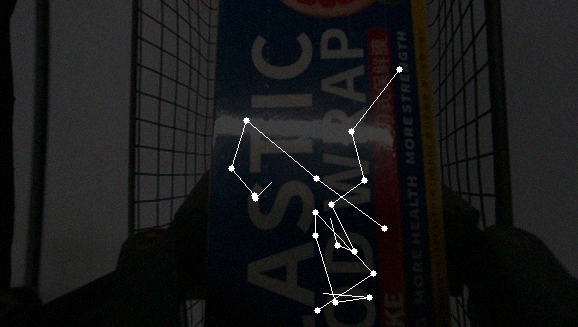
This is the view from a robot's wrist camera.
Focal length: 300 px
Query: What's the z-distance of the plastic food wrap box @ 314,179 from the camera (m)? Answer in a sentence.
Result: From where the picture was taken, the plastic food wrap box @ 314,179 is about 0.064 m away.
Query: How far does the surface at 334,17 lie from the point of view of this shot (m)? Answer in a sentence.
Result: From the viewpoint of this photo, the surface at 334,17 is 0.066 m away.
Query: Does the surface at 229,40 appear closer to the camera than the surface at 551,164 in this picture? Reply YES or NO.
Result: YES.
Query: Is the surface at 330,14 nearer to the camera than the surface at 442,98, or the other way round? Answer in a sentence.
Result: In this photo, of the surface at 442,98 and the surface at 330,14, the one closer to the camera is the surface at 330,14.
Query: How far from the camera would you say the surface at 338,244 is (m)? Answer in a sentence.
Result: Measured from the camera, the surface at 338,244 is 0.061 m away.
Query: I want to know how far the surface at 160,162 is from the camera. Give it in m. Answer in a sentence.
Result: The range from the camera to the surface at 160,162 is 0.221 m.
